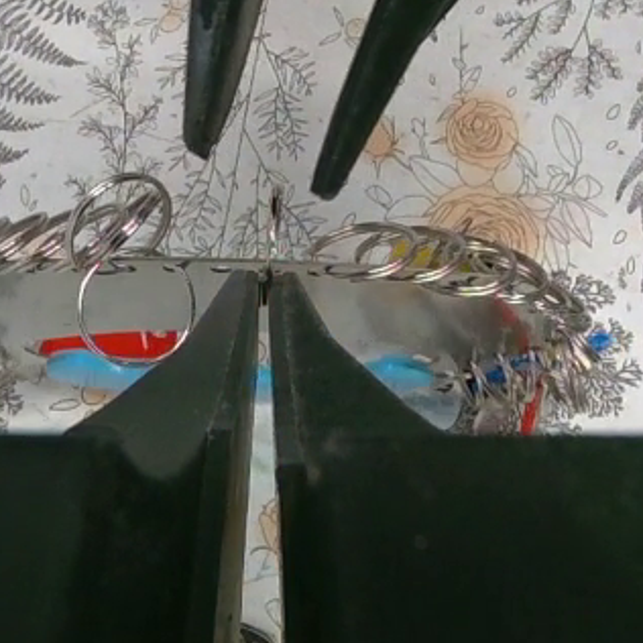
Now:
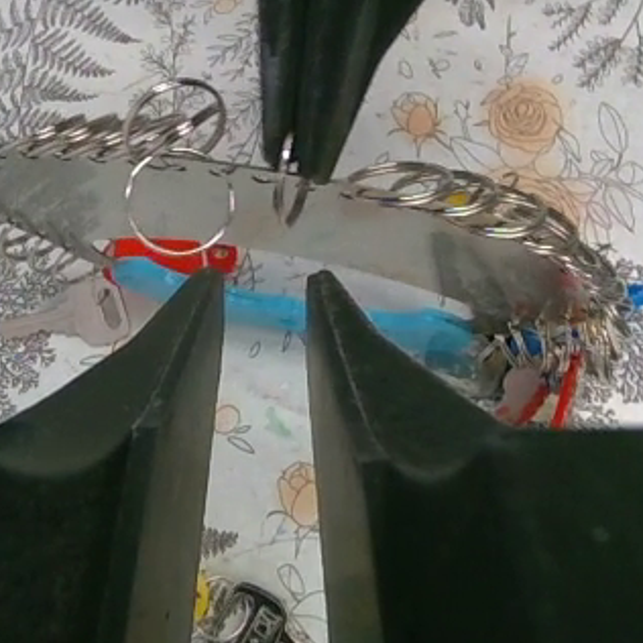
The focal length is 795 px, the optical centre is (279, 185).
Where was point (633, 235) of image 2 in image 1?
[591, 249]
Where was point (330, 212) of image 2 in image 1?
moved
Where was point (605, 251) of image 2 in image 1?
[565, 267]
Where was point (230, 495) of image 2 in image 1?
hidden
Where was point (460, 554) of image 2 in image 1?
on the gripper
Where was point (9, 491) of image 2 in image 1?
on the gripper
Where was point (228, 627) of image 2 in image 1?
out of view
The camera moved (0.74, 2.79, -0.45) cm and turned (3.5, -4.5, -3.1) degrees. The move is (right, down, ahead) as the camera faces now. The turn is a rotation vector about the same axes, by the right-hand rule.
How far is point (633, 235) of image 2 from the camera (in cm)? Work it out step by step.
Same point in image 1: (591, 249)
Lens distortion: small
With the camera's turn undone = (591, 249) rotated by (-3.5, 4.5, 3.1) degrees = (663, 321)
Disparity in y = 321 - 235 = 86 px
Pixels from centre = 321 - 185 = 136 px
Depth = (focal length * move down - pixels from centre * move ahead) / disparity = (795 * 2.79 - 136 * (-0.45)) / 86 = (2218.05 - (-61.2)) / 86 = 2279.25 / 86 = 26.5 cm
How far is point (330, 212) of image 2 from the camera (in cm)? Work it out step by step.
Same point in image 1: it moved, so can't triangulate
Depth: about 16.9 cm
